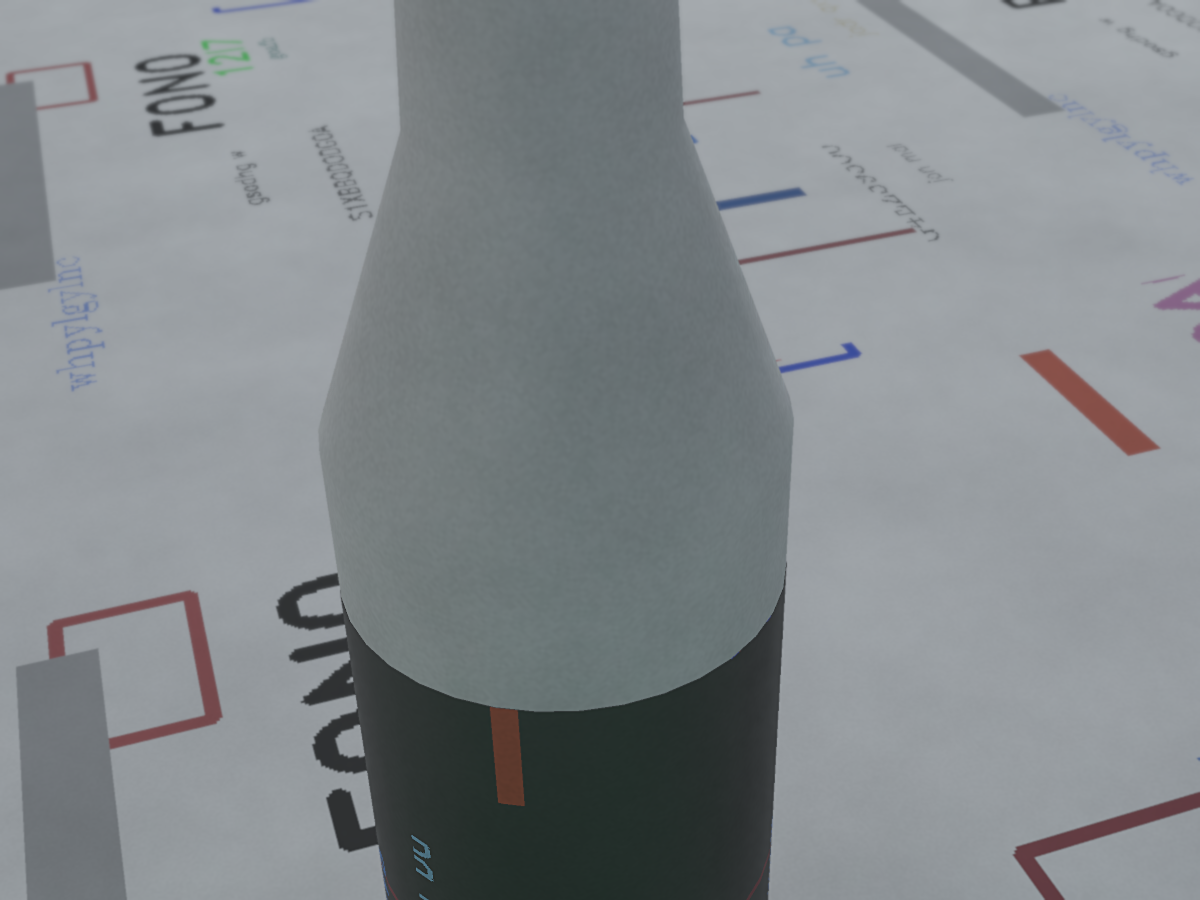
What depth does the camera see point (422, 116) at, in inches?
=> Around 6.6 inches.
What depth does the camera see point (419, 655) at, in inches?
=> Around 7.5 inches.
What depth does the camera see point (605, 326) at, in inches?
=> Around 6.7 inches.
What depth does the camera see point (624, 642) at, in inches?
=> Around 7.2 inches.
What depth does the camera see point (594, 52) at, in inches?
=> Around 6.3 inches.
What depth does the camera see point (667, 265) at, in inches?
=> Around 6.8 inches.
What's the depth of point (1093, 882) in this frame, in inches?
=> 12.2 inches.
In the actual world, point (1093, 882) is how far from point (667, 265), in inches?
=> Straight line: 7.7 inches.
